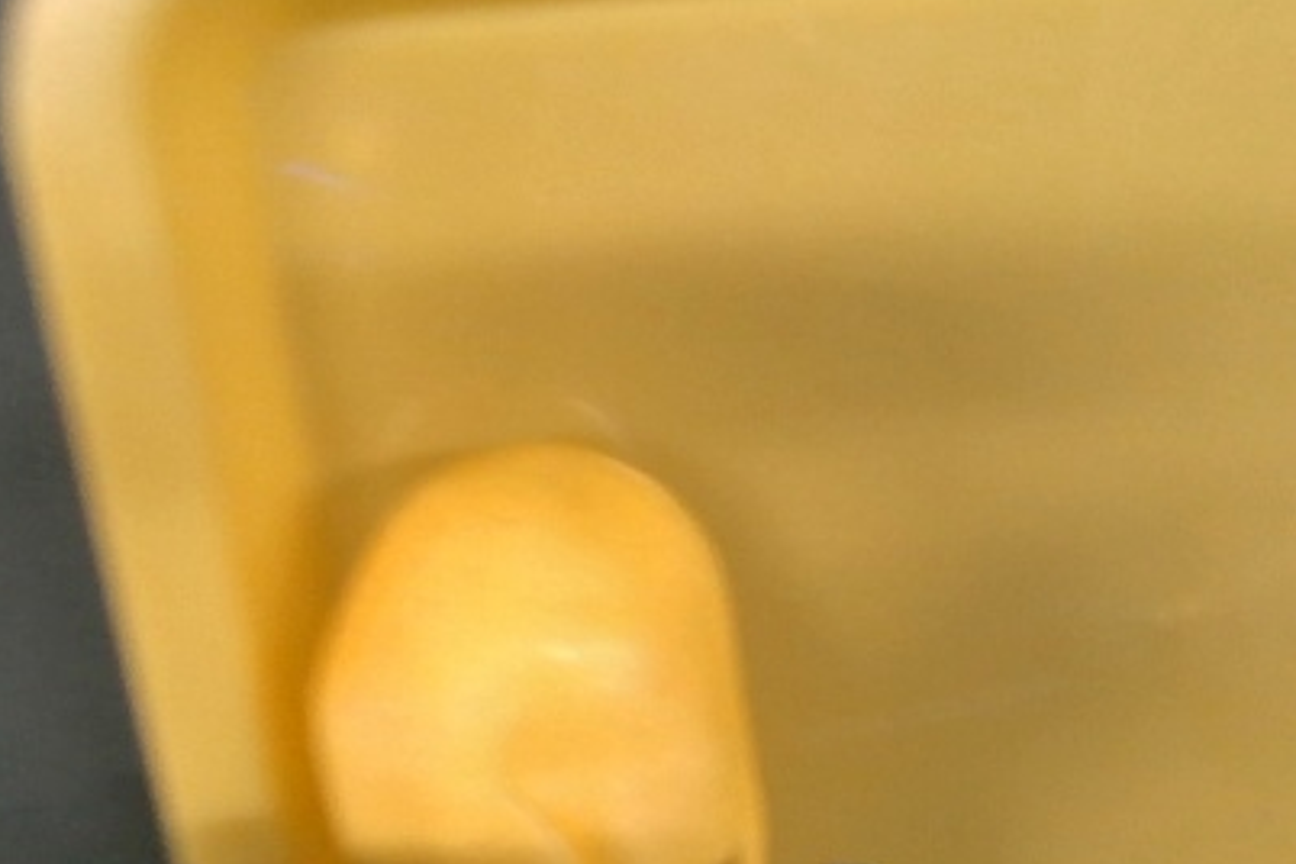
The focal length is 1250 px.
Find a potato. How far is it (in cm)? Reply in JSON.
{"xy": [530, 694], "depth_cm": 14.4}
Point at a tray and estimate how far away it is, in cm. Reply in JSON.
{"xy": [1100, 291], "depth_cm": 19.9}
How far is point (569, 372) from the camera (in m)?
0.19
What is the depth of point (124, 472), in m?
0.15
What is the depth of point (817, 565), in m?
0.20
